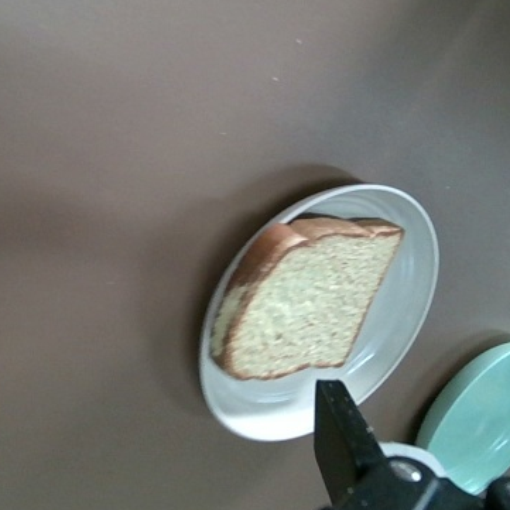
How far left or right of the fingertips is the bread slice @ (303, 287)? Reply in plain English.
Taken left-right from the claw, the bread slice @ (303, 287) is located 0.077 m to the right.

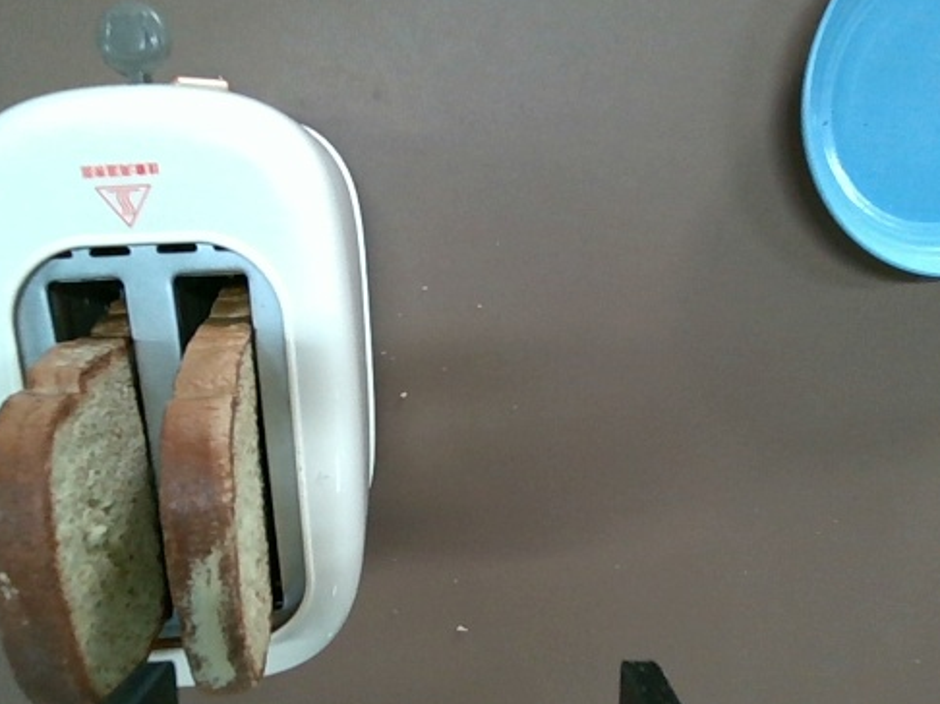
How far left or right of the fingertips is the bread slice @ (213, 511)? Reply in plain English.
Taken left-right from the claw, the bread slice @ (213, 511) is located 0.051 m to the left.

